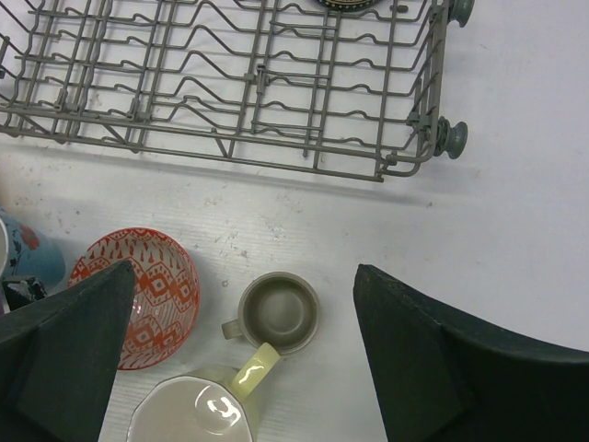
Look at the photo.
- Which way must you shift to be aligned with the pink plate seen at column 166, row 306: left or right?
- Left.
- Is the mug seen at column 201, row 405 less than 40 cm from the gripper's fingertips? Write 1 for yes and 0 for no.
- 1
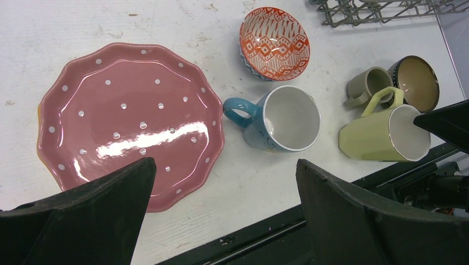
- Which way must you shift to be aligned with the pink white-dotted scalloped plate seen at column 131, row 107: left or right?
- Left.
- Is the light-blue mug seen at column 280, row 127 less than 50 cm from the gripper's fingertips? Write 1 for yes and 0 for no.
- 1
